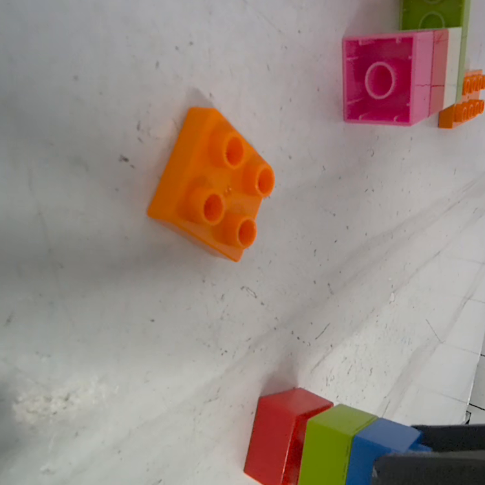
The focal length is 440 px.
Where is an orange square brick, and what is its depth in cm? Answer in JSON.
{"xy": [218, 180], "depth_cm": 12.2}
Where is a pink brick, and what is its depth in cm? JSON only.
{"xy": [386, 61], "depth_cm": 17.5}
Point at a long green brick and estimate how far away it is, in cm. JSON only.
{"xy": [334, 428], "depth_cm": 17.2}
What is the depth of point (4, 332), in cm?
9.2
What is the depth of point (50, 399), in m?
0.104
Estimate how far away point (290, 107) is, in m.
0.158
